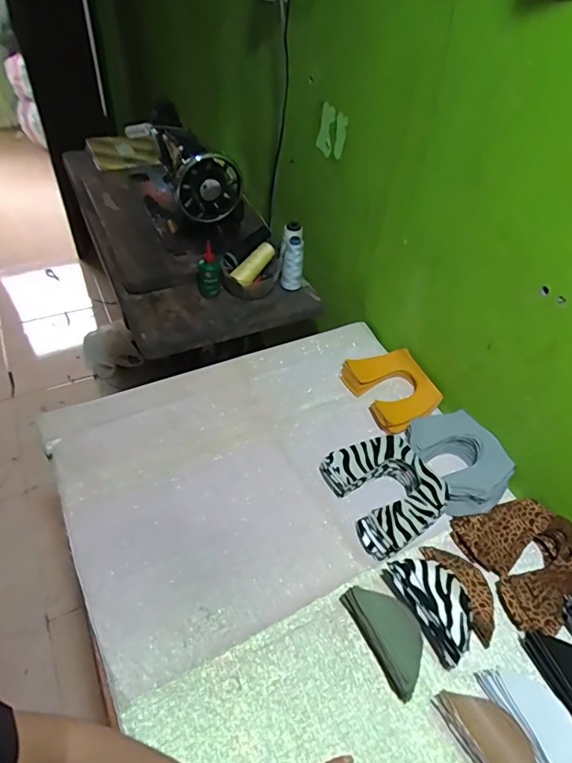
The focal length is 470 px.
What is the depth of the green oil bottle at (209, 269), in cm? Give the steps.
Edges: (209, 240), (208, 299)
Physical size ≈ 12.0 cm
Apparent size = sqrt((209 - 208)^2 + (299 - 240)^2) = 59 px
Depth = focal length * physical size / apparent size = 470 * 12.0 / 59 = 95.6 cm
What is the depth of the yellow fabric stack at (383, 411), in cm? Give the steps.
Edges: (349, 359), (405, 430)
Physical size ≈ 15.8 cm
Apparent size = sqrt((405 - 349)^2 + (430 - 359)^2) = 90 px
Depth = focal length * physical size / apparent size = 470 * 15.8 / 90 = 82.5 cm
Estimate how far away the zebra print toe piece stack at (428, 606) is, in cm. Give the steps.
Edges: (387, 563), (457, 665)
Physical size ≈ 15.0 cm
Apparent size = sqrt((457 - 387)^2 + (665 - 563)^2) = 124 px
Depth = focal length * physical size / apparent size = 470 * 15.0 / 124 = 56.9 cm
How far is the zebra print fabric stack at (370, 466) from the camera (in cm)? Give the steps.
Edges: (341, 448), (399, 551)
Physical size ≈ 17.2 cm
Apparent size = sqrt((399 - 341)^2 + (551 - 448)^2) = 118 px
Depth = focal length * physical size / apparent size = 470 * 17.2 / 118 = 68.5 cm
